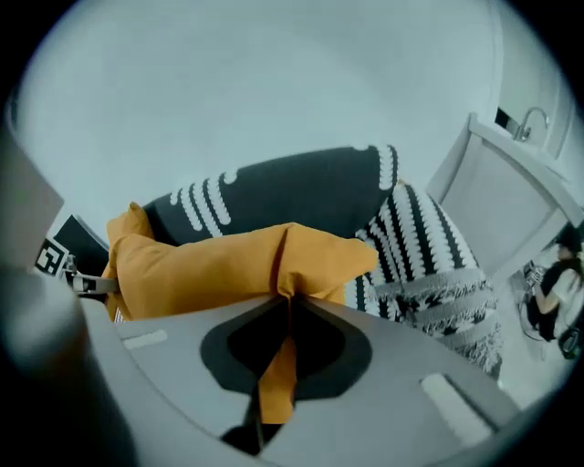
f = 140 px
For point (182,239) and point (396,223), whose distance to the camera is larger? Point (182,239).
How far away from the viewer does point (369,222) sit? 40.9cm.
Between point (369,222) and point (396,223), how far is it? 9.7cm.
